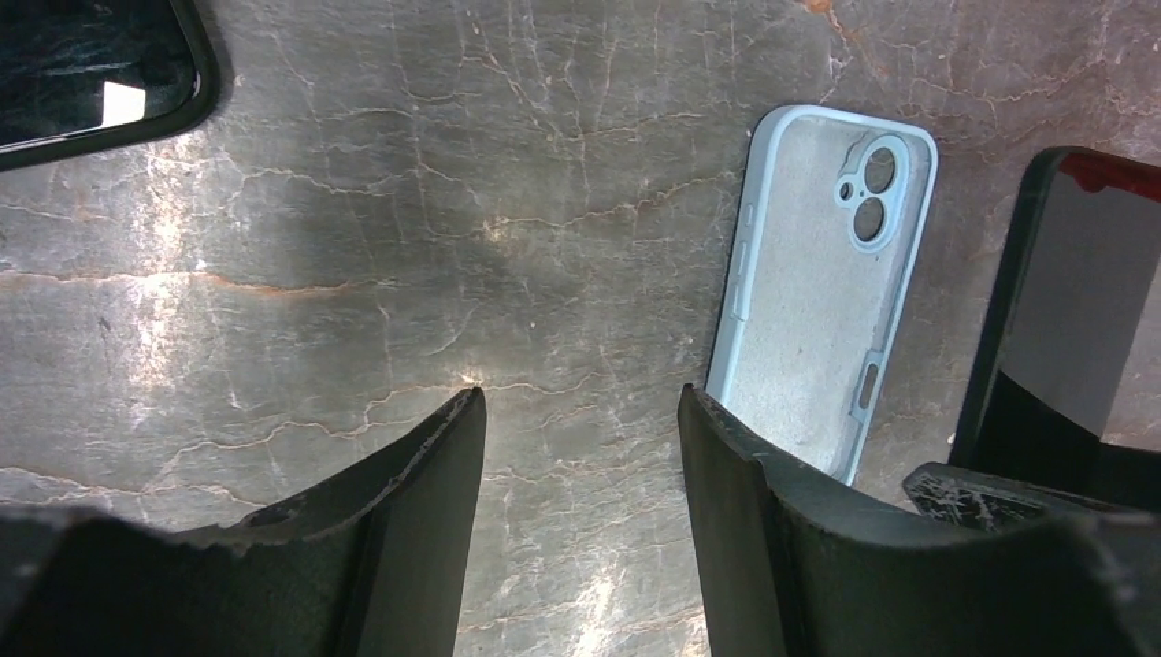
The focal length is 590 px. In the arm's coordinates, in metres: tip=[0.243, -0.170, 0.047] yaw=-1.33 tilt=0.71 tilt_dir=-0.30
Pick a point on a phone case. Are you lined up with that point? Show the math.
Phone case: pixel (820, 260)
Going straight down, the gripper lands at: (532, 357)
Error right in the picture ~ 0.109 m
Error up in the picture ~ 0.024 m
Picture right, in the arm's axes = (cos(yaw), sin(yaw)) = (cos(-1.33), sin(-1.33)) = (0.238, -0.971)
Picture up, in the arm's axes = (-sin(yaw), cos(yaw)) = (0.971, 0.238)
Move = error right * picture right + error up * picture up = 0.109 * (0.238, -0.971) + 0.024 * (0.971, 0.238) = (0.049, -0.100) m
Goal = tip + move = (0.243, -0.170) + (0.049, -0.100) = (0.292, -0.270) m
Length of the move = sqrt(0.049**2 + (-0.100)**2) = 0.111 m
Lined up (within 0.02 m)? 0.111 >= 0.02, so no
